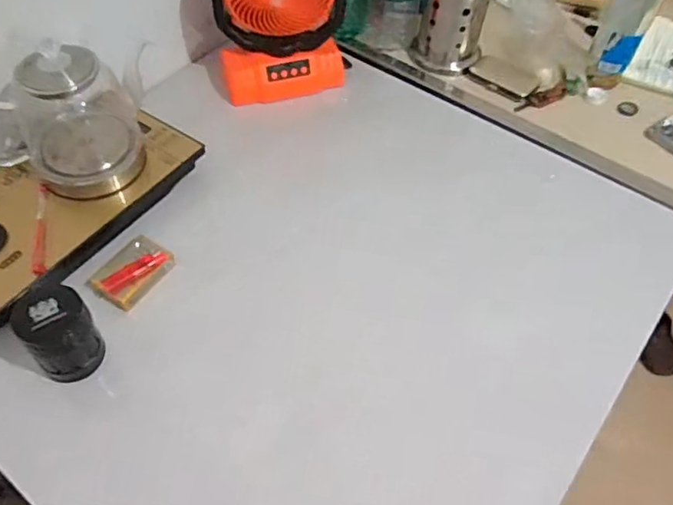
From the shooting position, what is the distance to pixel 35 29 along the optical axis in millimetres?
782

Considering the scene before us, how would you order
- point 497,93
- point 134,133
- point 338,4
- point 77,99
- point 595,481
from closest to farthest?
1. point 77,99
2. point 134,133
3. point 338,4
4. point 497,93
5. point 595,481

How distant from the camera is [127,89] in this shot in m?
0.721

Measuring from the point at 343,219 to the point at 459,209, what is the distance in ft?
0.565

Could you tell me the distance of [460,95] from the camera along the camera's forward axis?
1.070 m

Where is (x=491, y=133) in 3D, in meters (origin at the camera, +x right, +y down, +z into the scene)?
(0.249, -0.193, 0.959)

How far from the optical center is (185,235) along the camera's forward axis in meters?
0.756

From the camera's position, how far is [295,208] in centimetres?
84.7

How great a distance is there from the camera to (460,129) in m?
0.968

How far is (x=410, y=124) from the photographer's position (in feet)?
3.185

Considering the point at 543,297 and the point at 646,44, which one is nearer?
the point at 543,297

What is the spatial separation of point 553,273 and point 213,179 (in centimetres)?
49.6

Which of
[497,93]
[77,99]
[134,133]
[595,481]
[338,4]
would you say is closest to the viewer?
[77,99]

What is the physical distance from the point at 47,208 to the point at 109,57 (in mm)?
305

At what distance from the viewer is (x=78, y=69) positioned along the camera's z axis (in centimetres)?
65.2

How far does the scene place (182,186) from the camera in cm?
82.2

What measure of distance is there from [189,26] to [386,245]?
49.5 cm

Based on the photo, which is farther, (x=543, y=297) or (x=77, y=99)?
(x=543, y=297)

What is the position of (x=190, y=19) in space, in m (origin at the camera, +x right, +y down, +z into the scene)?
(-0.241, -0.380, 0.938)

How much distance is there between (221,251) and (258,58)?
325 mm

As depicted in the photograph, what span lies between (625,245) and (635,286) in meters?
0.061

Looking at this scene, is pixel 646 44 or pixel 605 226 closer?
pixel 605 226

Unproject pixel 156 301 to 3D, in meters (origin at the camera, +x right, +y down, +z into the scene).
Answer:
(-0.228, 0.061, 0.700)
